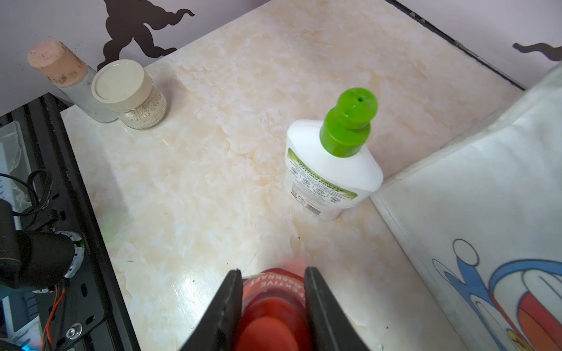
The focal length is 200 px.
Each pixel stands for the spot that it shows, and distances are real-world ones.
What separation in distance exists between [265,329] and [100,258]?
1.064 feet

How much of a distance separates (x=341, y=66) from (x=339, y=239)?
30.4cm

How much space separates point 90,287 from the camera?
9.95 inches

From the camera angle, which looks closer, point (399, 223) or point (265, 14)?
point (399, 223)

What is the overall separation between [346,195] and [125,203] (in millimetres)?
322

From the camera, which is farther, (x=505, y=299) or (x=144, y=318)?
(x=144, y=318)

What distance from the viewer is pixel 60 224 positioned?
11.24 inches

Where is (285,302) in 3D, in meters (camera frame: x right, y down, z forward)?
(0.005, 0.049, 0.076)

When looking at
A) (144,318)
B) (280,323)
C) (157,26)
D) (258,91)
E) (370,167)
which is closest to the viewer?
(280,323)

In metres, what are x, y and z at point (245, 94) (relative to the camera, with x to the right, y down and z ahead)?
(-0.053, -0.130, 0.371)

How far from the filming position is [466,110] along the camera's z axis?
1.123ft

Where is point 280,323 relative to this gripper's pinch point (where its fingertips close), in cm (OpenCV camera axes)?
(0.2, -0.2, -2.9)

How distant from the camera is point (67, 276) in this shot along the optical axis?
251mm

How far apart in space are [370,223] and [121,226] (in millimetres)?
365

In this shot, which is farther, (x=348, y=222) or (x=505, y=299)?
(x=348, y=222)

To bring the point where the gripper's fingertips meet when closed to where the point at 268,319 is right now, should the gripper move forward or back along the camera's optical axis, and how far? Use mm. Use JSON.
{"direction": "back", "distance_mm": 28}

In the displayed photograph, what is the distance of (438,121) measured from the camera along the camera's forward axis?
0.337 m

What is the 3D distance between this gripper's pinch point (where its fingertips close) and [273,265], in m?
0.187

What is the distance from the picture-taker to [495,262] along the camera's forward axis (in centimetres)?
16.6

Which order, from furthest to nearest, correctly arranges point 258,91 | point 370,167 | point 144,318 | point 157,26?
point 157,26 → point 258,91 → point 144,318 → point 370,167

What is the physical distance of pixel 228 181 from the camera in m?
0.311

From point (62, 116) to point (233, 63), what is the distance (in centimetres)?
33.4

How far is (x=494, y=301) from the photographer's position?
0.180m

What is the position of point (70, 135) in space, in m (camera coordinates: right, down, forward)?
(-0.362, -0.055, 0.350)

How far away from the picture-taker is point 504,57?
14.99 inches

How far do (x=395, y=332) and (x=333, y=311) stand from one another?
0.255 m

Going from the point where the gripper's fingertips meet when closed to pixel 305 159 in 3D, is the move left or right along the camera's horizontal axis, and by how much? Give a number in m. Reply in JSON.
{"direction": "right", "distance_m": 0.026}
